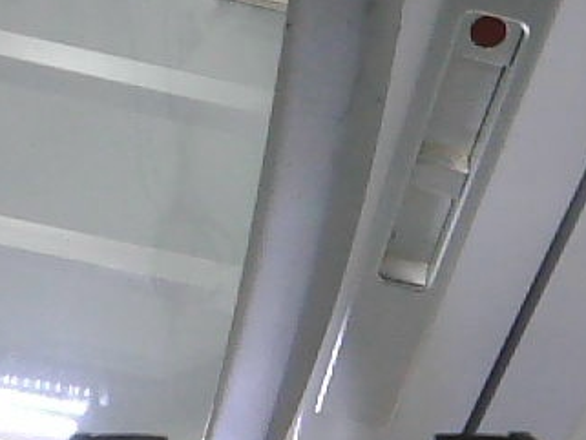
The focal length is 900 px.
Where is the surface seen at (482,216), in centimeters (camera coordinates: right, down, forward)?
(5.6, -0.1, 26.5)

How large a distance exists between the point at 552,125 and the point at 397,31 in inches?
2.78

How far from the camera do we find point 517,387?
0.298 m

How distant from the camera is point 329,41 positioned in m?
0.193

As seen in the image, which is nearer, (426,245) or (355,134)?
(355,134)

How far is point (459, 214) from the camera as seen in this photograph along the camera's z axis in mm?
265

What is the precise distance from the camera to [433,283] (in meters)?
0.276

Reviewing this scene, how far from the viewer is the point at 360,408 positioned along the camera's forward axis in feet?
1.002

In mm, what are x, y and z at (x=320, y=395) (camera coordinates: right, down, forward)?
(10, 60, 309)

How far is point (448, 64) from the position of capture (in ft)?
0.796

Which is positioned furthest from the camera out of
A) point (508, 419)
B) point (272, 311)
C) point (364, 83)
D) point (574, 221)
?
point (508, 419)

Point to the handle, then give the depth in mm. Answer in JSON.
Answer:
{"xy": [289, 324], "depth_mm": 231}

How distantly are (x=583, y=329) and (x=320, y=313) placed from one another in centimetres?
9.8

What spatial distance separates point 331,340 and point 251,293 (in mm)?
69

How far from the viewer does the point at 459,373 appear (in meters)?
0.297

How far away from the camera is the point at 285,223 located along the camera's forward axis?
217mm

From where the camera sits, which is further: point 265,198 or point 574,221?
point 574,221

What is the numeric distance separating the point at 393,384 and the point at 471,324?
0.034 metres
